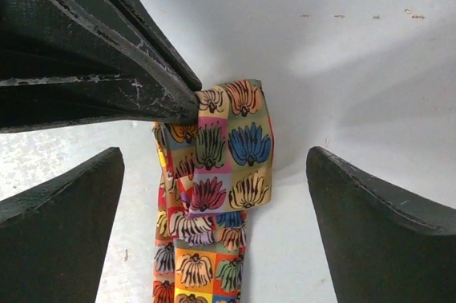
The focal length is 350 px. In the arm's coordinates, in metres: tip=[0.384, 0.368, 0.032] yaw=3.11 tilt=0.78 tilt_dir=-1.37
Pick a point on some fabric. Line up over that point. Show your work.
Fabric: pixel (215, 151)
Where the gripper would land: (212, 152)
Error right in the image ≈ 0.004 m
Error up in the image ≈ 0.003 m
Image right, in the arm's axes = (cos(yaw), sin(yaw)) = (cos(3.11), sin(3.11)) = (-1.000, 0.032)
Image up, in the arm's axes = (-sin(yaw), cos(yaw)) = (-0.032, -1.000)
Move = error right · image right + error up · image up = 0.004 · (-1.000, 0.032) + 0.003 · (-0.032, -1.000) = (-0.004, -0.003) m
Target = tip + move = (0.384, 0.368) + (-0.004, -0.003) = (0.380, 0.365) m
Length of the move = √((-0.004)² + (-0.003)²) = 0.005 m
Lined up before moving (within 0.02 m)? 0.005 < 0.02, so yes
